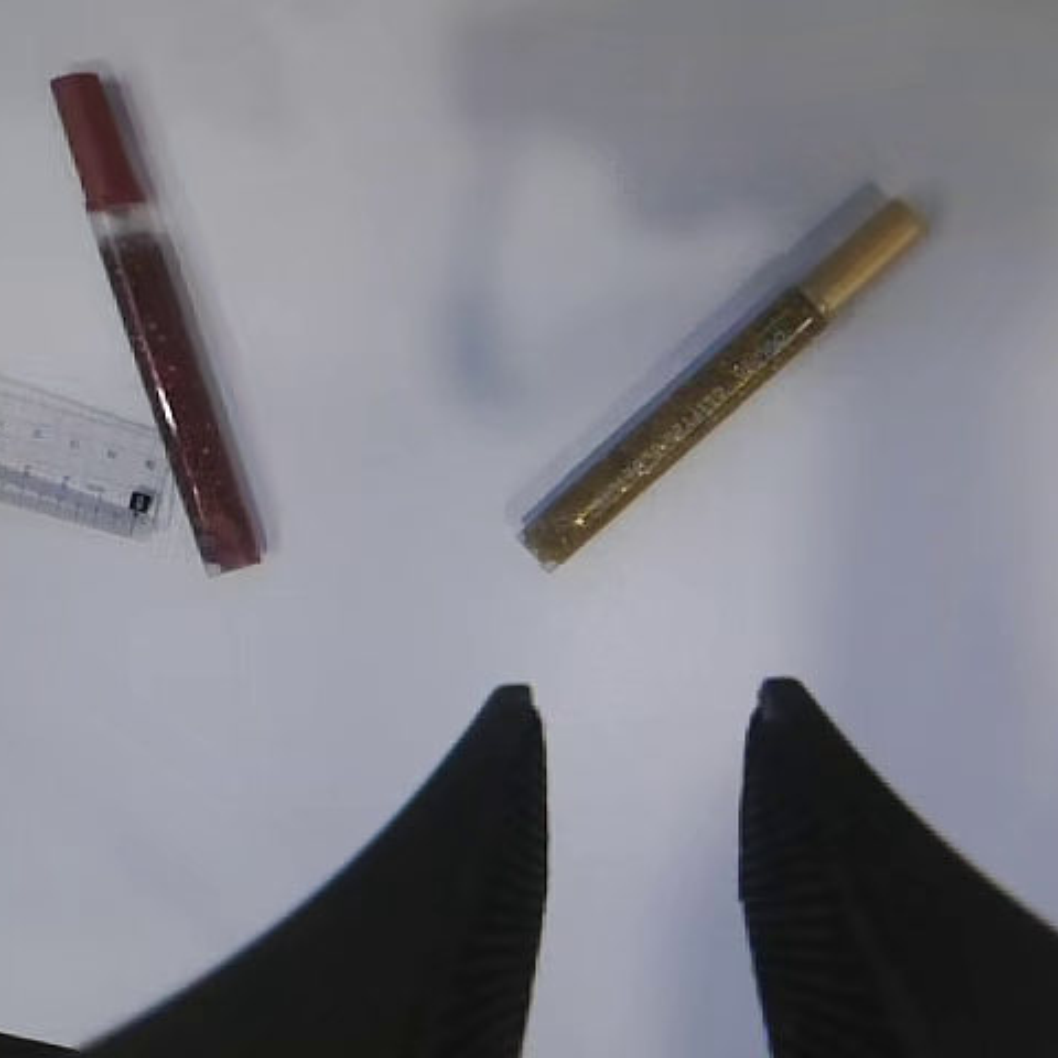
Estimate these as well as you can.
Distance of the gold glitter glue pen seen at (721, 382) from the lens? Give it in centimetres. Round it. Just the number.
Answer:
28
Tell me how far into the scene the red glitter glue pen seen at (157, 316) sits, measured from the camera. Give it in centimetres. Round it. Just the number.
Answer:
28
Length of the gold glitter glue pen seen at (721, 382)? Give it in centimetres. Round it. Just the number.
Answer:
13
